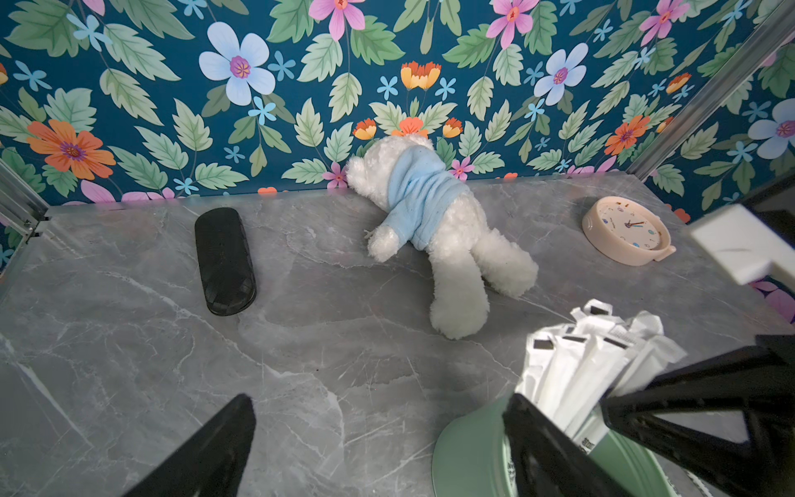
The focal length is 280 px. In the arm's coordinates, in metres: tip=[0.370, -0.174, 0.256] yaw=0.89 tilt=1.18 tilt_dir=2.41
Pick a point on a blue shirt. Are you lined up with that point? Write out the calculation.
Blue shirt: at (423, 189)
Where the gripper would land if lowered vertically: (355, 470)
Error right in the image ≈ 0.068 m
Error up in the image ≈ 0.280 m
Image right, in the arm's axes = (cos(yaw), sin(yaw)) = (cos(0.89), sin(0.89)) = (0.629, 0.777)
Image up, in the arm's axes = (-sin(yaw), cos(yaw)) = (-0.777, 0.629)
Move = error right · image right + error up · image up = 0.068 · (0.629, 0.777) + 0.280 · (-0.777, 0.629) = (-0.175, 0.229) m
New position = tip + move = (0.370, -0.174) + (-0.175, 0.229) = (0.195, 0.055) m
Distance to move = √((-0.175)² + 0.229²) = 0.288 m
Lined up (within 0.02 m)? 0.288 ≥ 0.02, so no
